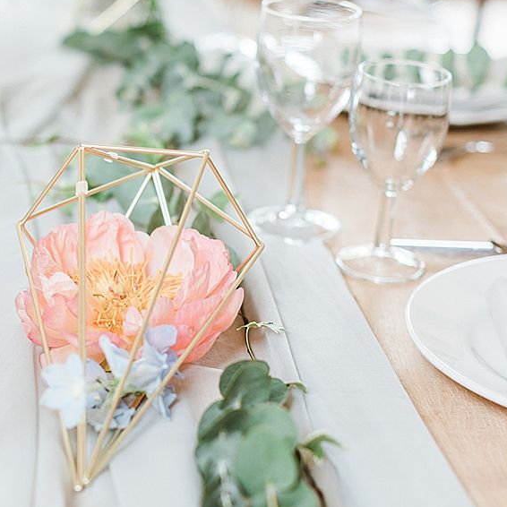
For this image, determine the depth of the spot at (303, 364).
82.1cm
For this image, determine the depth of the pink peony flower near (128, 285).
80.5cm
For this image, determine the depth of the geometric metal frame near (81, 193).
74.6cm
